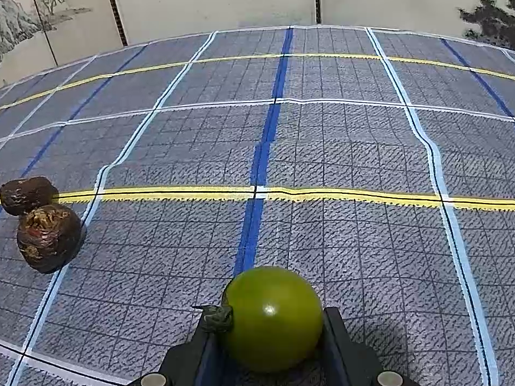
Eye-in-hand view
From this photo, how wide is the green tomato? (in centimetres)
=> Approx. 2.8cm.
